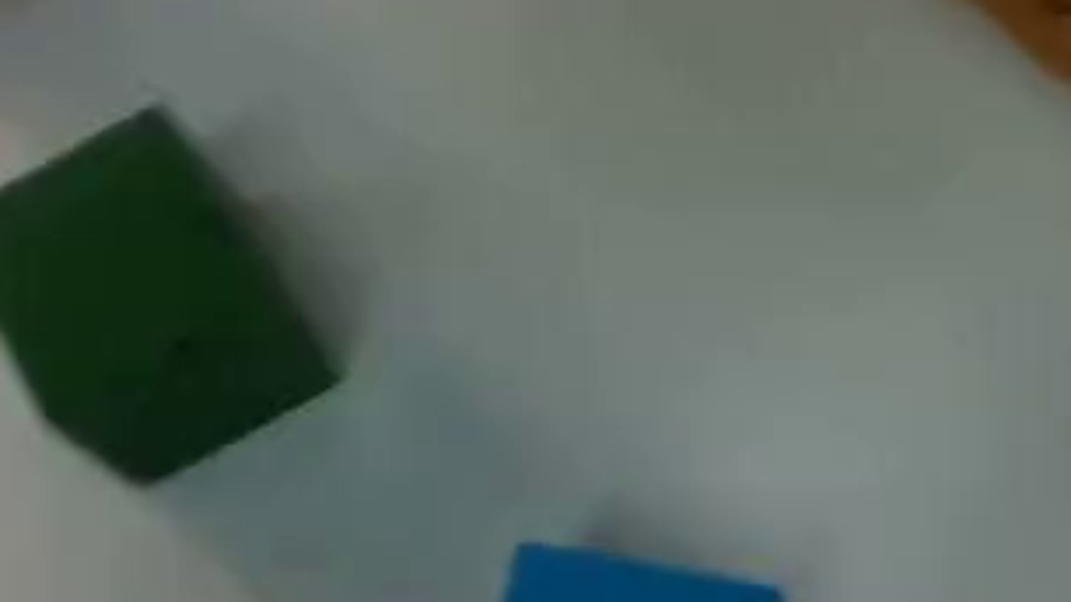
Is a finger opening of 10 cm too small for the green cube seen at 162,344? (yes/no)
No.

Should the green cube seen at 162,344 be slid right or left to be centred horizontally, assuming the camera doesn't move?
Right.

